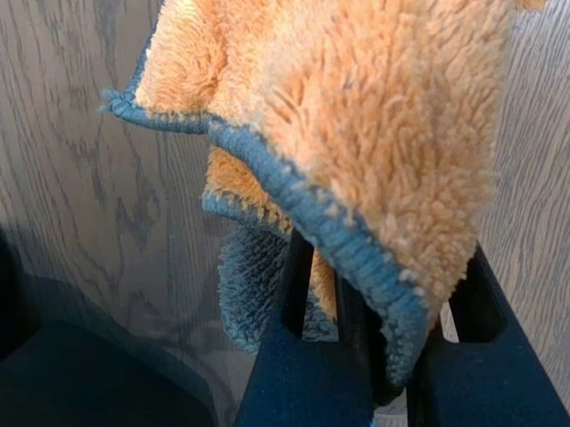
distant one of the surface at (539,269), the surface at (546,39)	surface at (539,269)
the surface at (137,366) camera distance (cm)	55.2
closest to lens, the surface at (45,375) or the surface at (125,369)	surface at (45,375)
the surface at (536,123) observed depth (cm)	40.8
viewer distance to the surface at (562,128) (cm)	40.7
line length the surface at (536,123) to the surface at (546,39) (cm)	6.3
